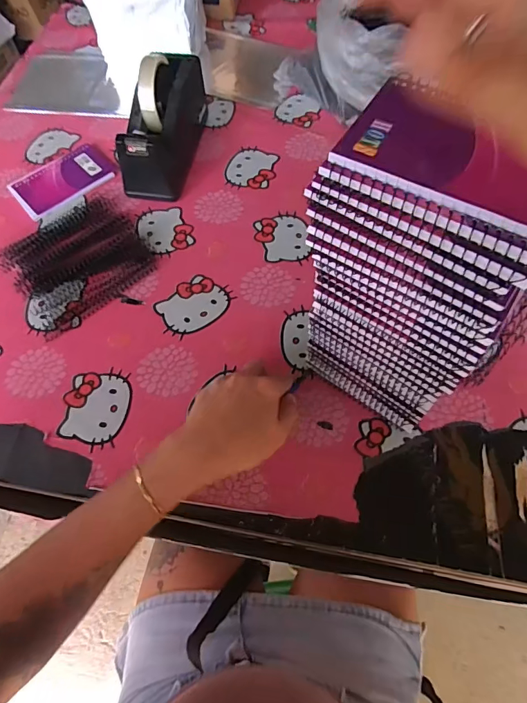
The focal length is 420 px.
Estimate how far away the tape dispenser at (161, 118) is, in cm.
58.7
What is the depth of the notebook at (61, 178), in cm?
61.5
